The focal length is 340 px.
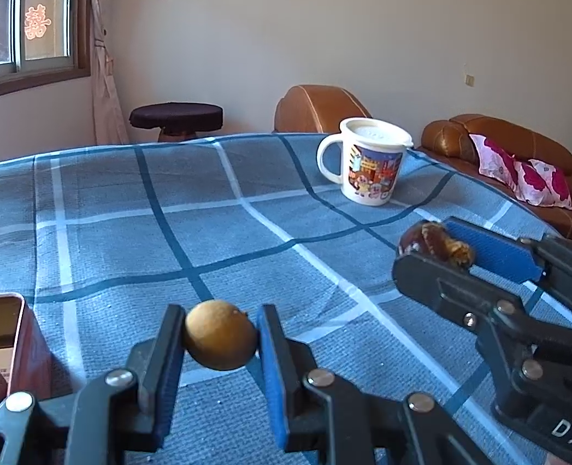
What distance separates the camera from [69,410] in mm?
60

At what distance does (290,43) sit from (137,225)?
90.20 inches

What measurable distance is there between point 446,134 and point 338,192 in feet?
7.365

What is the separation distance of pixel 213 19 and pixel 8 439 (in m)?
2.562

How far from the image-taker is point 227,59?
2175mm

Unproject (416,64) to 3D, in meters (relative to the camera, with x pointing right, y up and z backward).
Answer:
(1.084, 1.291, -2.263)

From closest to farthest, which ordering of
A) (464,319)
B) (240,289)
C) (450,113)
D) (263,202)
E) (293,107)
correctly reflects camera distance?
1. (464,319)
2. (240,289)
3. (263,202)
4. (293,107)
5. (450,113)

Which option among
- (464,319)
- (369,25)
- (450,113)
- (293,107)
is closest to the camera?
(464,319)

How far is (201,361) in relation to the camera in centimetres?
10.2

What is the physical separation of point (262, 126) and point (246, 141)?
2.112m

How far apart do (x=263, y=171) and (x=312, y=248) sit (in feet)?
0.517

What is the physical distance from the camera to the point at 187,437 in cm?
14.3

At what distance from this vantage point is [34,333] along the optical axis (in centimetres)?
14.2

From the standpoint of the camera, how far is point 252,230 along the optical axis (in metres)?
0.345

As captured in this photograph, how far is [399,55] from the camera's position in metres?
2.223

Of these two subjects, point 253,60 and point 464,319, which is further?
point 253,60

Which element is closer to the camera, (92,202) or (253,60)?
(92,202)

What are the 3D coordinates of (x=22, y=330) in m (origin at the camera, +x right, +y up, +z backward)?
(-0.132, -0.052, -0.127)

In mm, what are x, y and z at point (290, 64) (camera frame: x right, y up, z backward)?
(79, 1217, -2223)

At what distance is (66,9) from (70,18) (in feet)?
0.253

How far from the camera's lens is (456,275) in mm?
109

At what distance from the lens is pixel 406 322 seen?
0.794 ft

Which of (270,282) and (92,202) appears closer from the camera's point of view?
(270,282)
